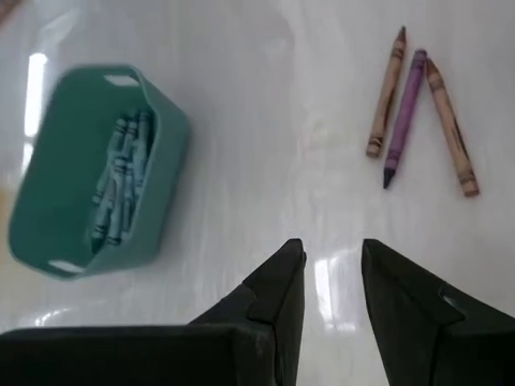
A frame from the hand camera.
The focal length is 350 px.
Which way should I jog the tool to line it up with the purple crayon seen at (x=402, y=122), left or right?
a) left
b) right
b
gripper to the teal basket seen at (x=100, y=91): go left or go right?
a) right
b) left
b
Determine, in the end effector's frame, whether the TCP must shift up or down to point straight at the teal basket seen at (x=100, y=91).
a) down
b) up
b
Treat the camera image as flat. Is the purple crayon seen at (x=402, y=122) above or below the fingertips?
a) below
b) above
b
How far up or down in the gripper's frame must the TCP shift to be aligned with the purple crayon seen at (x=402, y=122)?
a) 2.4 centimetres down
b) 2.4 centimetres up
b
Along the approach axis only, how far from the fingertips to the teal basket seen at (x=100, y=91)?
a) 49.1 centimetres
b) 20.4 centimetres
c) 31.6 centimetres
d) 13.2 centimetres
b
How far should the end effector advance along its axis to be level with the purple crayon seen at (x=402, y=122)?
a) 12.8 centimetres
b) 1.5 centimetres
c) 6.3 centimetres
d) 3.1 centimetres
a
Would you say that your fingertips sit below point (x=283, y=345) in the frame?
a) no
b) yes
a
